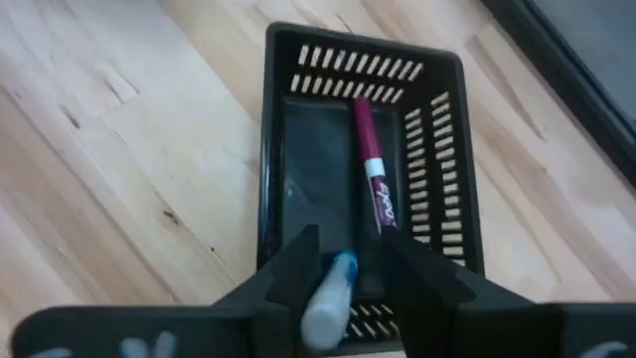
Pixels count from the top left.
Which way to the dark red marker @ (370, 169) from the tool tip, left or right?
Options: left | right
right

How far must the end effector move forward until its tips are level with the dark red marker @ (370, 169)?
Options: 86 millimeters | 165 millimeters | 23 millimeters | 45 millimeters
86 millimeters

